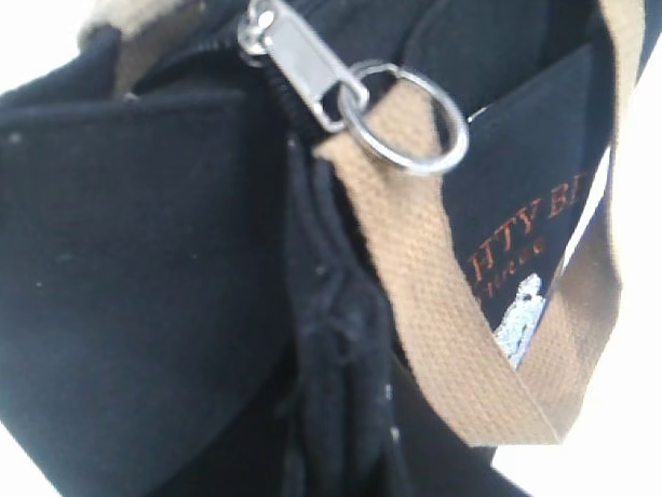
Measured from the camera, the spot at pixel (440, 428) is 0.08 metres away.
Taking depth into account, the spot at pixel (247, 417) and the spot at pixel (473, 462) are 0.03 metres apart.
From where the picture was taken, the spot at pixel (281, 462) is about 0.07 metres away.
The distance from the camera to the spot at pixel (247, 417) comes out to 0.08 metres.
The range from the camera to the spot at pixel (389, 412) is 0.08 metres.
Relative to the camera, the spot at pixel (473, 462) sits at a depth of 0.07 metres.
